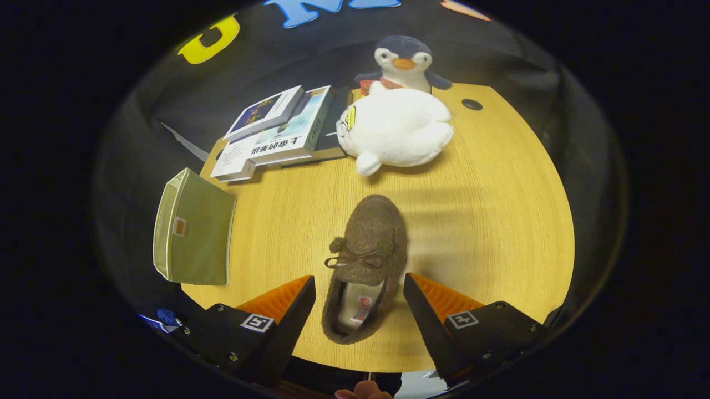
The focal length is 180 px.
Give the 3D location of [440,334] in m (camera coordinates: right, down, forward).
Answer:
(0.040, 0.074, 0.062)

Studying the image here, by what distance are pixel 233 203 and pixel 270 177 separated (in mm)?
140

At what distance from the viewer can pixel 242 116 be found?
15.94 inches

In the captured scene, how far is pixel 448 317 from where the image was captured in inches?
2.72

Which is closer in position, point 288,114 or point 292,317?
point 292,317

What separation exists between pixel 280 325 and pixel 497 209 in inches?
12.95

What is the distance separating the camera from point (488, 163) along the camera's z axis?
10.83 inches

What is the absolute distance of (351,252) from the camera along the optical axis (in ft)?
0.714

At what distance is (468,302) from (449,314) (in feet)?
0.065

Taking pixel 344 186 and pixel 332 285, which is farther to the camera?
pixel 344 186

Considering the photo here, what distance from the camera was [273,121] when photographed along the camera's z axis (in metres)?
0.335

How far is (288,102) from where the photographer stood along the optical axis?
337 millimetres

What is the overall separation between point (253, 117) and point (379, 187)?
400 millimetres

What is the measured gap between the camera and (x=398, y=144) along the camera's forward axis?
9.24 inches

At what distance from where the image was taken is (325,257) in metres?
0.290

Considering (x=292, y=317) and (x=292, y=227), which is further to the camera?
(x=292, y=227)

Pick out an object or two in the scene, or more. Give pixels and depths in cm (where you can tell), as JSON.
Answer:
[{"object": "plush penguin", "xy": [397, 119], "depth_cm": 21.9}, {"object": "olive-green fabric storage box", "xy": [194, 235]}, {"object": "desk", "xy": [499, 221], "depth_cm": 23.6}, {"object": "fuzzy brown slipper", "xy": [370, 244], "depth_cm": 21.6}]

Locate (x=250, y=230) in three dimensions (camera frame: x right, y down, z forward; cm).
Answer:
(-24.9, 6.2, 35.4)
